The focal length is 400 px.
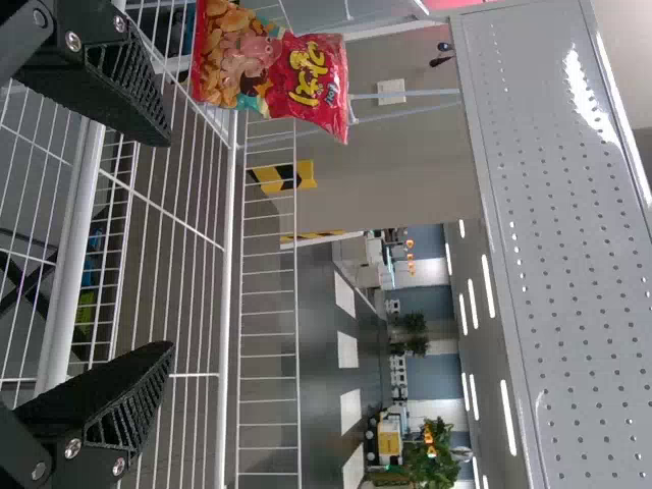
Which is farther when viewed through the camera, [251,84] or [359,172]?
[359,172]

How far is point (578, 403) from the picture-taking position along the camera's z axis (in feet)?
1.39

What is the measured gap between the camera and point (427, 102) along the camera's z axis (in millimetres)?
1729

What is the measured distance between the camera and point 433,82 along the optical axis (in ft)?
5.71

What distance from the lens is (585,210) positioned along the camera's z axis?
481 millimetres

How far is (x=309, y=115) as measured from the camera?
552 mm

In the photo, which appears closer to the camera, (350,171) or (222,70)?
(222,70)

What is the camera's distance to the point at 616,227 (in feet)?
1.54

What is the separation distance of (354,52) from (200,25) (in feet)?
4.97

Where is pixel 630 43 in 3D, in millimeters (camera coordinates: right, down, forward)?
(1196, -797, 1592)

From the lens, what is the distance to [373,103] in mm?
1785

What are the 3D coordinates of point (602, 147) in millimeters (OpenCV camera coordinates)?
(342, -120, 500)

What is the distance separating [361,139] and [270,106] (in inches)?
48.76

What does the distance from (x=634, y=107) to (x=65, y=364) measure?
1.91 meters

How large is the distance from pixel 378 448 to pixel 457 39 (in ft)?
26.81

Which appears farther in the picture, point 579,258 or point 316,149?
point 316,149

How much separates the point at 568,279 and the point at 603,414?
14.5cm

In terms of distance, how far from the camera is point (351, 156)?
1.73 m

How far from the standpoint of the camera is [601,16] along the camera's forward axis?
1.66 m

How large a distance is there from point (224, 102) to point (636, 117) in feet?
5.38

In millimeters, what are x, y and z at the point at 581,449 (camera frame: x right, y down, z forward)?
(259, 216, 411)
